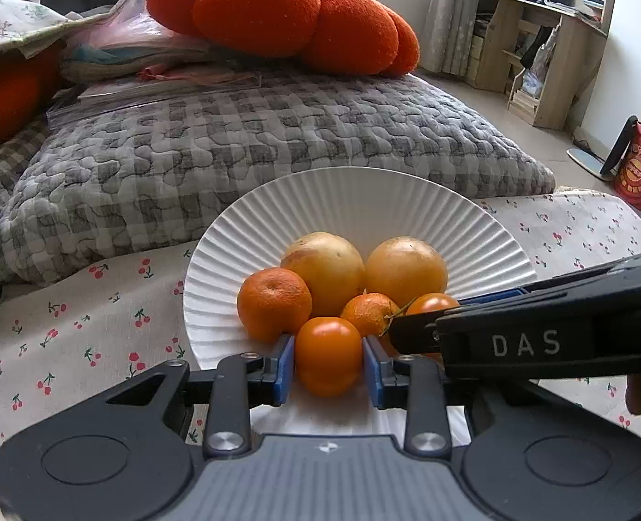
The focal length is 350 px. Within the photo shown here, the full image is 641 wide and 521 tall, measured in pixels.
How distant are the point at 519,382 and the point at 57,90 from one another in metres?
0.60

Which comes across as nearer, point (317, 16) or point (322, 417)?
point (322, 417)

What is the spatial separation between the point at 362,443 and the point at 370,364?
6.1 cm

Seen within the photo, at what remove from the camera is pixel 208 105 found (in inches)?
11.24

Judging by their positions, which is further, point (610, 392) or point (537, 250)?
point (537, 250)

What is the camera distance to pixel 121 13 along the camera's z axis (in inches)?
13.18

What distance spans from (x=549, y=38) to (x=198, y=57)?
5.741ft

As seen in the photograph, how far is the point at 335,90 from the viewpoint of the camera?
1.055ft

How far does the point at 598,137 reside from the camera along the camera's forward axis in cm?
132.9

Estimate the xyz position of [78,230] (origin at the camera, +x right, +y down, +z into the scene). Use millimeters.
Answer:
(-182, -23, 212)

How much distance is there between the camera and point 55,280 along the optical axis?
0.21 metres

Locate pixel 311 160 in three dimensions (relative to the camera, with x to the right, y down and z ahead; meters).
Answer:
(-0.007, -0.078, 0.262)

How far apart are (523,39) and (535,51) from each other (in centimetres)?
51.7

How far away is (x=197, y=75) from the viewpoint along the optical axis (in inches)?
13.28

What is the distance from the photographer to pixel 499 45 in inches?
66.65

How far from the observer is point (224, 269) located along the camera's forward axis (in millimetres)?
194

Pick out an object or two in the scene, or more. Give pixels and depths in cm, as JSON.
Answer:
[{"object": "white ribbed plate", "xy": [361, 205], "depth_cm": 25.0}, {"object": "orange pumpkin-shaped pillow", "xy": [283, 11], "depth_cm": 26.2}, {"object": "grey quilted cushion", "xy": [269, 140], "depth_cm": 25.7}, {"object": "wooden desk", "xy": [559, 77], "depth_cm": 131.2}, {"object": "smooth orange fruit", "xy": [328, 355], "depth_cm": 14.6}]
